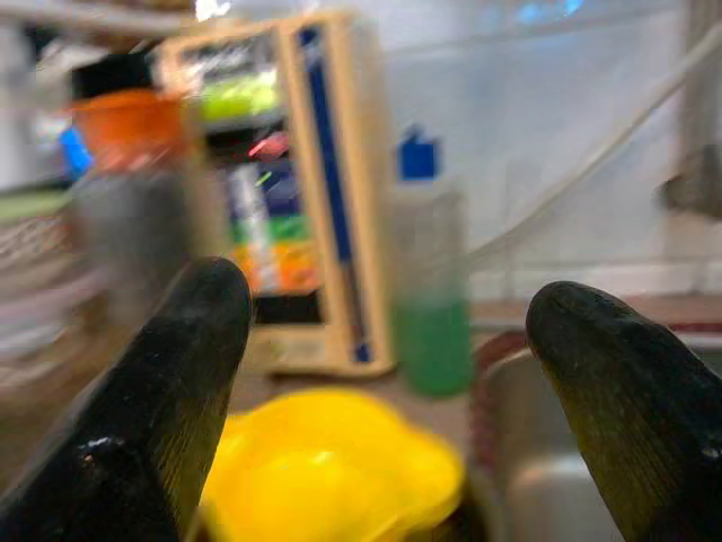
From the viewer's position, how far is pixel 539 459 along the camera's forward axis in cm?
45.2

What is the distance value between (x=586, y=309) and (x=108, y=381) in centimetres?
8.1

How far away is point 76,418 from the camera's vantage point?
0.189 ft

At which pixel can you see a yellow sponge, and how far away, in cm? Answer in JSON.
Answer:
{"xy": [333, 473], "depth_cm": 26.1}

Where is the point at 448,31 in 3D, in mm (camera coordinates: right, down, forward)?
(83, -236, 447)

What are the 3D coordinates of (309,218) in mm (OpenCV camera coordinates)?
(-41, -37, 338)

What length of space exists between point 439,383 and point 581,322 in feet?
0.951

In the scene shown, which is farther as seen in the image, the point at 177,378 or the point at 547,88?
the point at 547,88

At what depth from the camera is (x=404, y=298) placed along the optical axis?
0.341 metres

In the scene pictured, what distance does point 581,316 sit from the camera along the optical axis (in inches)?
3.33

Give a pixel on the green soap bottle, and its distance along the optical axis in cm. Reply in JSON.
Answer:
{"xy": [430, 282], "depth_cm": 33.1}

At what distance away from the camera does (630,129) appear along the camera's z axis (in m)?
0.390

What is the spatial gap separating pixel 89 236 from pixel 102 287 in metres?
0.038

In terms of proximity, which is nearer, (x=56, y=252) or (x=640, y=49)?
(x=56, y=252)

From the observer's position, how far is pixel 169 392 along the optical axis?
0.062 m

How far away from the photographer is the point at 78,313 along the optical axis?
29.4cm

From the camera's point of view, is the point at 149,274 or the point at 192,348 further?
the point at 149,274

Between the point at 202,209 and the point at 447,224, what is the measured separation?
0.568 feet

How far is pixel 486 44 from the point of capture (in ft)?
1.456
